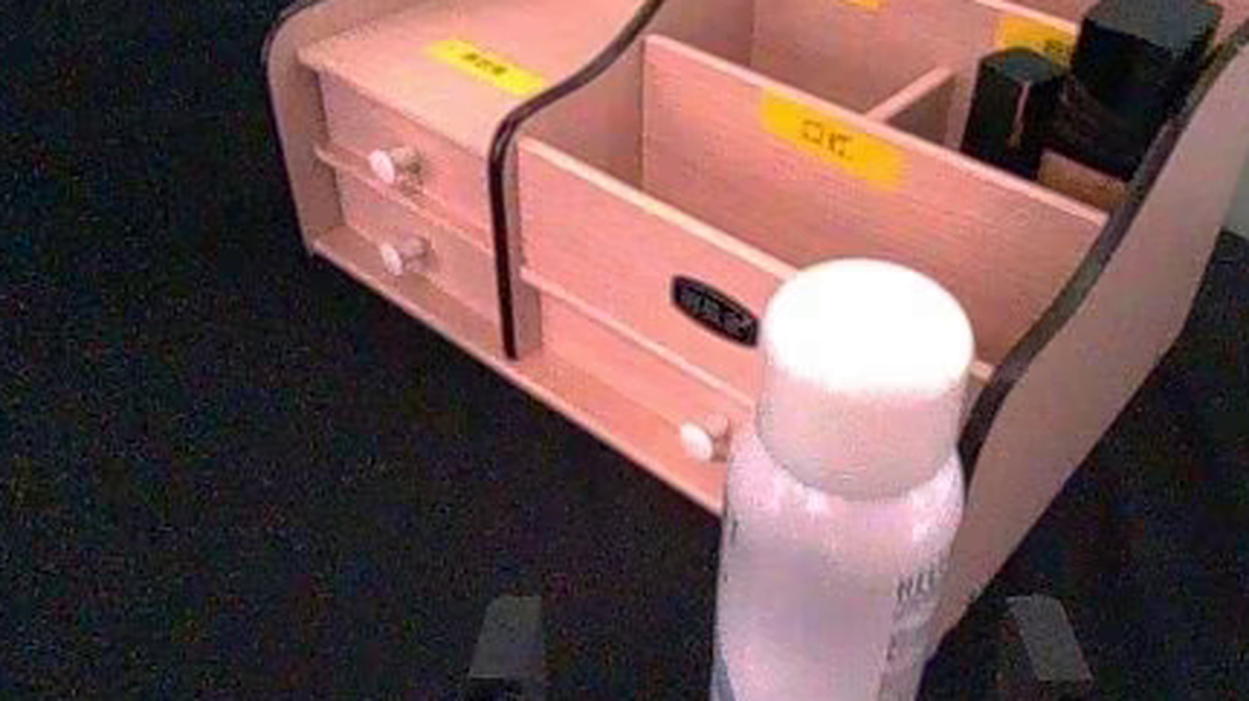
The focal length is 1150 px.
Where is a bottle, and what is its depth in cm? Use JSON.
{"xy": [847, 482], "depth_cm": 19.0}
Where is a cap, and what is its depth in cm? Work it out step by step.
Location: (865, 343)
Opposite edges: (845, 496), (878, 261)
Apparent size = sqrt((878 - 845)^2 + (496 - 261)^2) = 237 px
True size: about 4.1 cm
Depth = focal length * true size / apparent size = 1150 * 4.1 / 237 = 19.9 cm
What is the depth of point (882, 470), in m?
0.19
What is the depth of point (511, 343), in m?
0.38
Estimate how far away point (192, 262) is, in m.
0.43
